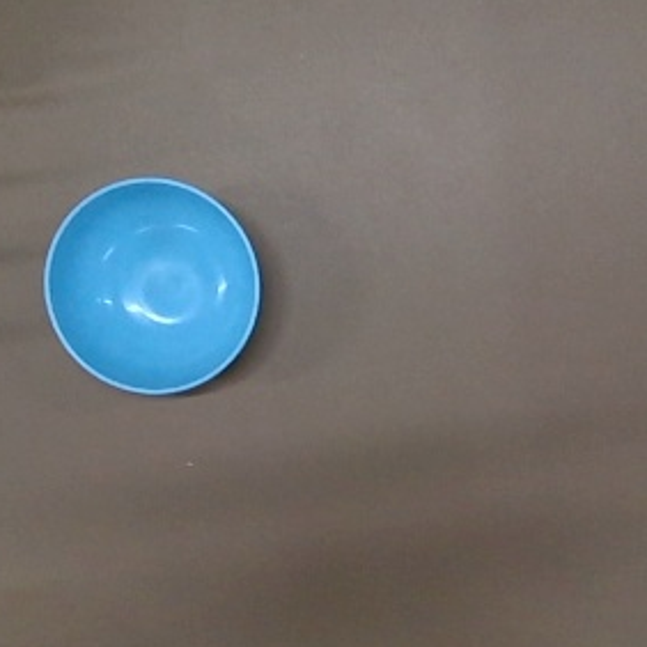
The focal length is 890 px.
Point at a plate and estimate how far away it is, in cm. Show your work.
Location: (152, 283)
Edge pixels: (151, 177), (151, 393)
Apparent size = 393 - 177 = 216 px
True size ≈ 13.7 cm
Depth = focal length * true size / apparent size = 890 * 13.7 / 216 = 56.4 cm
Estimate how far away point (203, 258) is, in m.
0.58
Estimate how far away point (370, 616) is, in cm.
62.5
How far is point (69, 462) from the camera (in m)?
0.61
